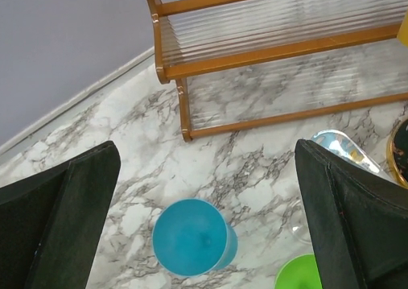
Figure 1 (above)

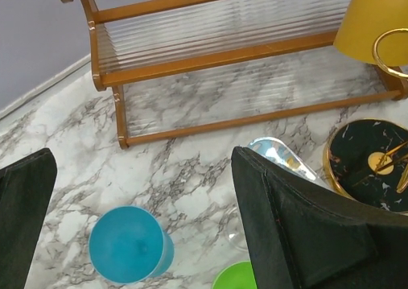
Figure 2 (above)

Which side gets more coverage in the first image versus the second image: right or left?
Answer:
left
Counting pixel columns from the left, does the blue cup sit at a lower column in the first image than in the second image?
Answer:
no
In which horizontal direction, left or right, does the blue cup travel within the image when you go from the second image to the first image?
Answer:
right
